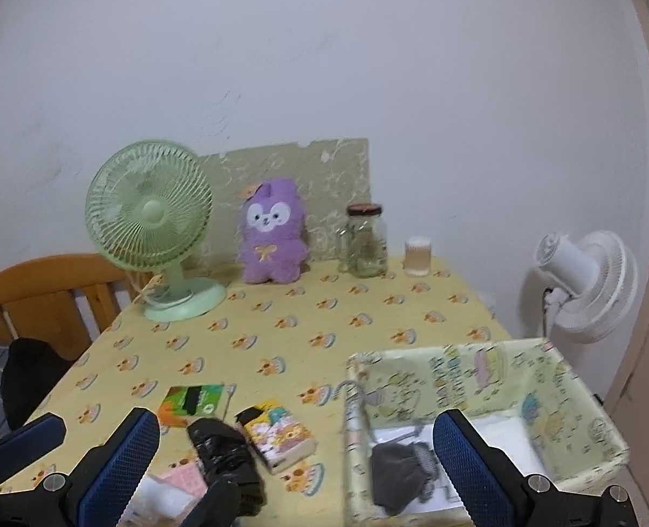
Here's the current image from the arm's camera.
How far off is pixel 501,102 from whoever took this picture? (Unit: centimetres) 66.8 cm.
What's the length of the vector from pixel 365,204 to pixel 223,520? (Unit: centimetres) About 64.5 cm.
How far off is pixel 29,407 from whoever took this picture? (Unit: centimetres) The camera is 54.3 cm from pixel 29,407.
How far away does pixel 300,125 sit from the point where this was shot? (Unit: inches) Around 27.2 in.
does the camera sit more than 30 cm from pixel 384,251 Yes
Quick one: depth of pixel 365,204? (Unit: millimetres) I'd say 679 mm.
